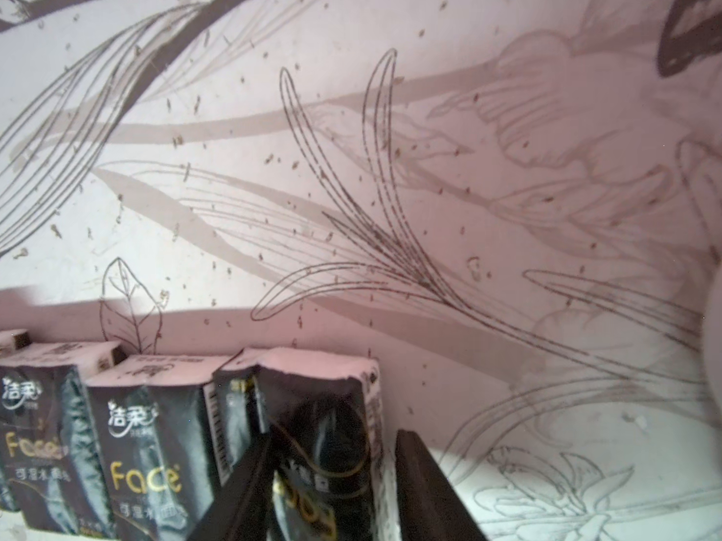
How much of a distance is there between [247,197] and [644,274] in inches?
4.26

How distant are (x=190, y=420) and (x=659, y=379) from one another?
0.408 feet

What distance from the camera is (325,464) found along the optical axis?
0.085 m

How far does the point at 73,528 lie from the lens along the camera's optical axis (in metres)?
0.111

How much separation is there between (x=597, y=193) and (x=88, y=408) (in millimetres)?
158

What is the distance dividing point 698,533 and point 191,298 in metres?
0.157

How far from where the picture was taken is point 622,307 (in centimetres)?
8.8

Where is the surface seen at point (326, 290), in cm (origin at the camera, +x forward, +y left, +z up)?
(10.1, 1.1, -0.6)

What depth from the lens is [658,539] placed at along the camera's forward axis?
96 mm

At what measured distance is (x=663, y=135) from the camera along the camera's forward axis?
0.081 metres

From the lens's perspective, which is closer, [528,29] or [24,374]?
[528,29]

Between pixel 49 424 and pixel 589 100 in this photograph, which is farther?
pixel 49 424

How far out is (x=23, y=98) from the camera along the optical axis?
0.367ft

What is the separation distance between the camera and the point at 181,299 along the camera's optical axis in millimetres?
112

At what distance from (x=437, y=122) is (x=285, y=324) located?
0.071 meters

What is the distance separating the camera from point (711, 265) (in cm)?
8.3

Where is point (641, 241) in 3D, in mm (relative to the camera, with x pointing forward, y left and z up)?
(85, -67, 7)

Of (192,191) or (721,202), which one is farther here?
(192,191)

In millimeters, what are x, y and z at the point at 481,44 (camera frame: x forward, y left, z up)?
(84, -29, 53)

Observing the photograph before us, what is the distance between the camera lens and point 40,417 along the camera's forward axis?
0.104 m

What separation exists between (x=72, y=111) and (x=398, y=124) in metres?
0.116
